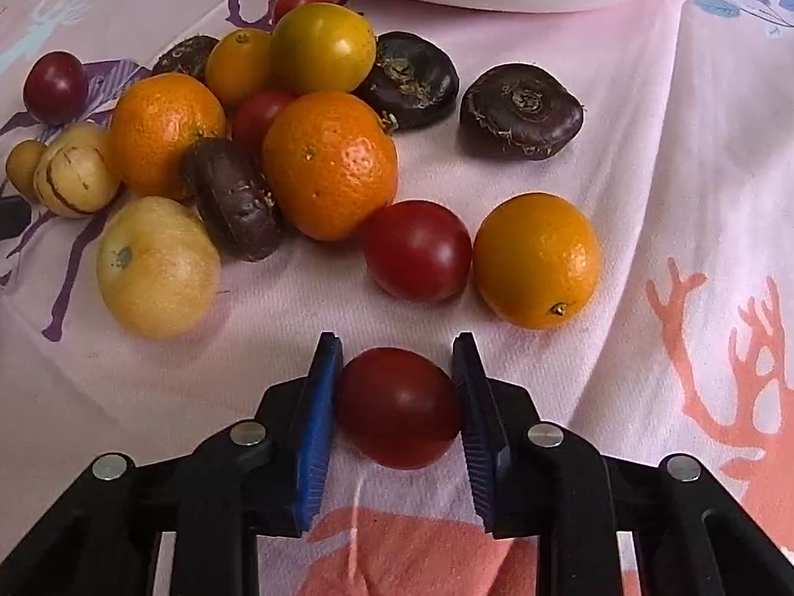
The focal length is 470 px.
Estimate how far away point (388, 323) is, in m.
0.136
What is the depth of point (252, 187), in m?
0.126
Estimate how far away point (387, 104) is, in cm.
17.0
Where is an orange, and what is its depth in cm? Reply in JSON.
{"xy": [536, 255], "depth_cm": 11.6}
